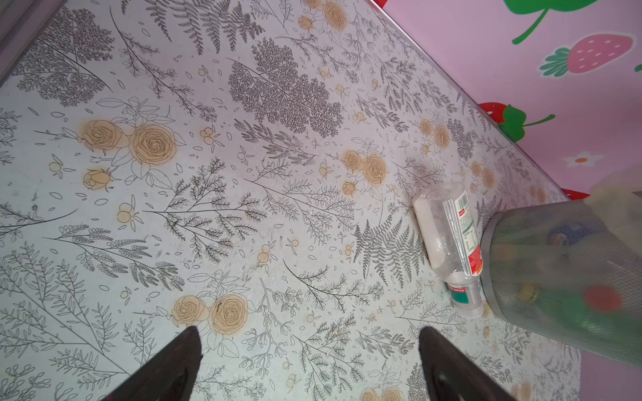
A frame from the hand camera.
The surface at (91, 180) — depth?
0.206 m.
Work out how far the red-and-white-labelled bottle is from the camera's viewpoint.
0.313 m.
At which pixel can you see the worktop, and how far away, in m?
(208, 208), 0.243 m
